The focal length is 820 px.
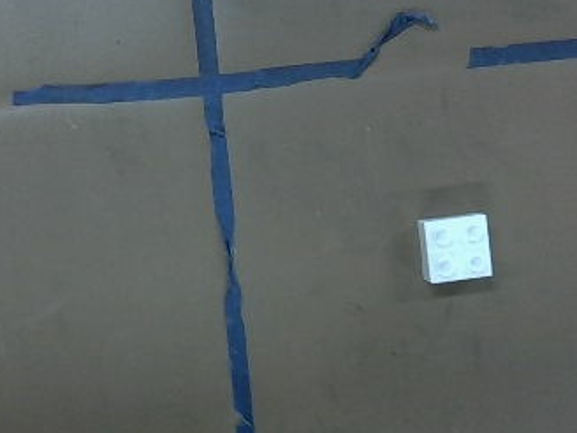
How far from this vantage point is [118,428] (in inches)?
17.07

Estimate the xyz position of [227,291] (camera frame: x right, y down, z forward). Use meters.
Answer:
(-0.032, 0.040, 0.432)

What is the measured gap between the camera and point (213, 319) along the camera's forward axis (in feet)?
1.419

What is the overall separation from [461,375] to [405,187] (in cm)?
10.6

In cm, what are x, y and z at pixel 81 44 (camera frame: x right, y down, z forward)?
(-10.6, -8.8, 42.6)

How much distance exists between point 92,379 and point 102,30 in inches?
7.18

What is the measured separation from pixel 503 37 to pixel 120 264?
0.232m

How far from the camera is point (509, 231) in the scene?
1.423ft

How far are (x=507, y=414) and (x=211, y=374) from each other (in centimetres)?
16.1

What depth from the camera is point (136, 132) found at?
428 mm

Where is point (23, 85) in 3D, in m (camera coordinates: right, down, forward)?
(-0.137, -0.067, 0.426)

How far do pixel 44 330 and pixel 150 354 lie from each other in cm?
5.7

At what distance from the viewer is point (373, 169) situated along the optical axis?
16.98 inches

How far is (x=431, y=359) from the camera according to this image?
43.6 centimetres

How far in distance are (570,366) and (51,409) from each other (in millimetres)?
279

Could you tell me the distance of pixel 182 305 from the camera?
432 millimetres

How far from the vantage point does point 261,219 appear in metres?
0.431

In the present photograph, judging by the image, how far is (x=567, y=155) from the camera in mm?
433
